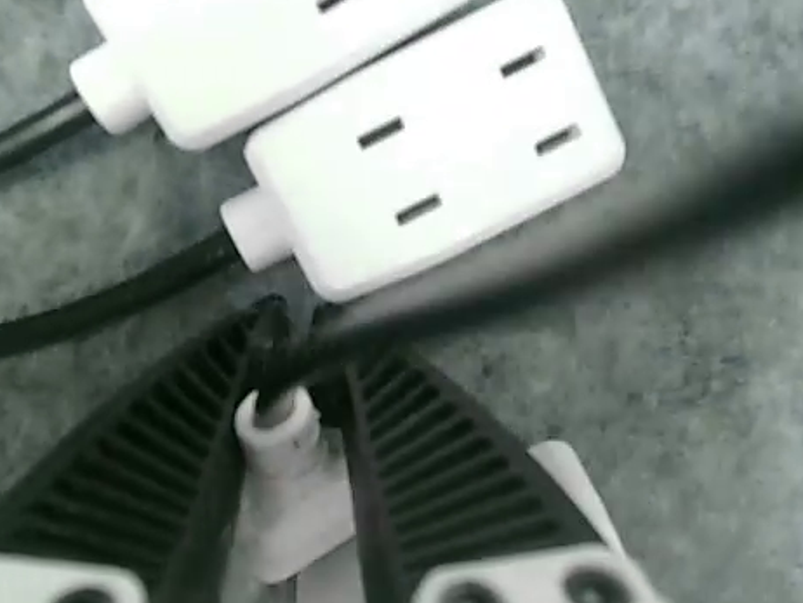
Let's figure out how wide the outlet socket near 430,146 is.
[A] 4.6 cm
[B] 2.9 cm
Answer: B
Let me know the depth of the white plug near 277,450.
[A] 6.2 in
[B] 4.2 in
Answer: B
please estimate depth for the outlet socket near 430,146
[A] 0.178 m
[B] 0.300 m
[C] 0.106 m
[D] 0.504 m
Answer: C
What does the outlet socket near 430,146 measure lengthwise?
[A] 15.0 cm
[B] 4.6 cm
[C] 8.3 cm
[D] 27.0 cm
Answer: B
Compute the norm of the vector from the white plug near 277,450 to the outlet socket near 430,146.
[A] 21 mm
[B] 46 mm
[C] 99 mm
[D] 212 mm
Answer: B
